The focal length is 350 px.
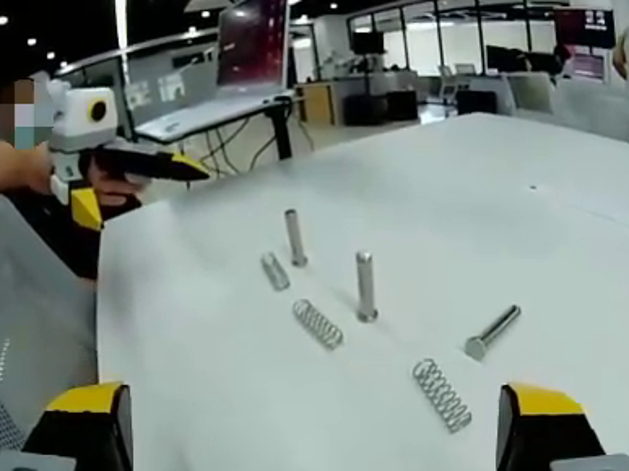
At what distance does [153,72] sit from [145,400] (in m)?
5.99

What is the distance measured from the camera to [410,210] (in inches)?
17.36

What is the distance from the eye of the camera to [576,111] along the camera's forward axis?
0.81m

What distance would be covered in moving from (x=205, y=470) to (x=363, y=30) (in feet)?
21.97

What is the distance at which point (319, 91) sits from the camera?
206.80 inches

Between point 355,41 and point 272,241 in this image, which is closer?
point 272,241

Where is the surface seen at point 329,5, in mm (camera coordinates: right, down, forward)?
(301, -4213, 5316)

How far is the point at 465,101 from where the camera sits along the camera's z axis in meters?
4.35

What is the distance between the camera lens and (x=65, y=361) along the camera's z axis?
0.23m

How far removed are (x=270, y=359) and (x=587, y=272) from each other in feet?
1.01

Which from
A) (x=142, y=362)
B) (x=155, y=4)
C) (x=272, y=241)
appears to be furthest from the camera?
(x=155, y=4)

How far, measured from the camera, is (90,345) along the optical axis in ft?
0.93

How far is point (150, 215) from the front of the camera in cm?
58.5

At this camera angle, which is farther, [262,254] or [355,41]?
[355,41]

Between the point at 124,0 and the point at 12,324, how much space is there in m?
5.17

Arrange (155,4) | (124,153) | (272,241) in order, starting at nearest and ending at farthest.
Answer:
(124,153) → (272,241) → (155,4)

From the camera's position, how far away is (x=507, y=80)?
2125mm

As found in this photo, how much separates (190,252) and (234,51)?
557mm

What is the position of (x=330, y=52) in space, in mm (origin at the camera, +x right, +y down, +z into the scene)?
(317, -3337, 5680)

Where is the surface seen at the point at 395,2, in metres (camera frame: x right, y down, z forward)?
(1.496, -4.201, 5.075)

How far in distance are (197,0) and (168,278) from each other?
5435 mm

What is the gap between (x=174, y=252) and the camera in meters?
0.43

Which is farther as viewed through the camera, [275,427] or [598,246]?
[598,246]
